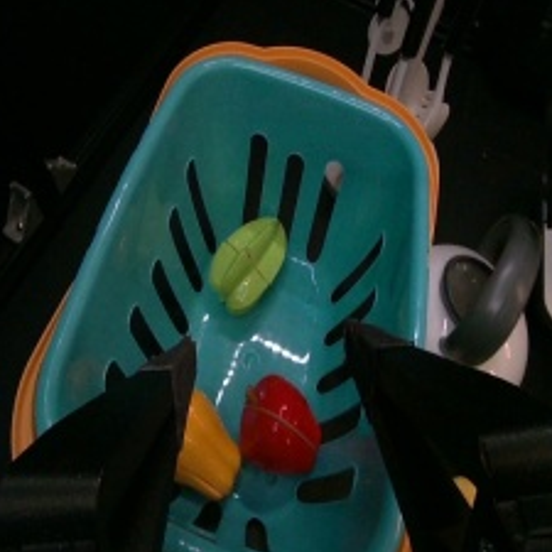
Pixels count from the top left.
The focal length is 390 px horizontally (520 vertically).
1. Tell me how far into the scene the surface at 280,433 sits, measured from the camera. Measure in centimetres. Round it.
26 centimetres
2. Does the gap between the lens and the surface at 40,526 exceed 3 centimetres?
yes
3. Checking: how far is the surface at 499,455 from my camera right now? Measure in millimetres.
73 millimetres
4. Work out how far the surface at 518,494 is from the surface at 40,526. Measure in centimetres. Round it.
9 centimetres
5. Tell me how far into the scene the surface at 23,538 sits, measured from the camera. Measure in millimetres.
66 millimetres
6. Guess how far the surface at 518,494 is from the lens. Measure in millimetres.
72 millimetres
